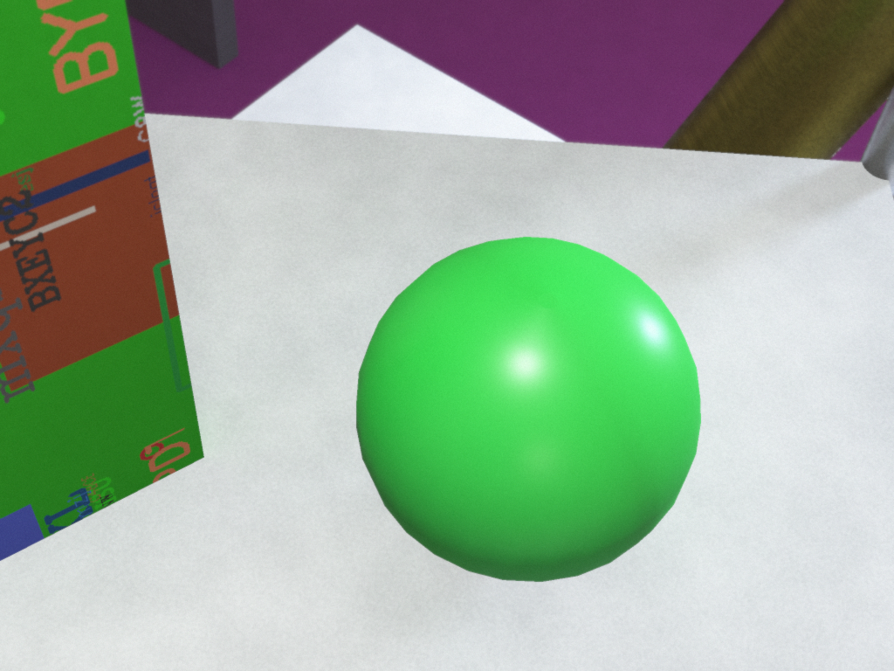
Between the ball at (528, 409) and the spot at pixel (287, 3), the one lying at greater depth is the spot at pixel (287, 3).
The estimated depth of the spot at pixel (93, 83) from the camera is 7.9 inches.
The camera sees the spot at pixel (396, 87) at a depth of 33.6 inches.
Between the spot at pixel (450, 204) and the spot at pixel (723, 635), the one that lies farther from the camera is the spot at pixel (450, 204).
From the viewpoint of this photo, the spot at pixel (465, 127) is 32.8 inches away.
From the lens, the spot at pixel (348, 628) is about 10.9 inches away.
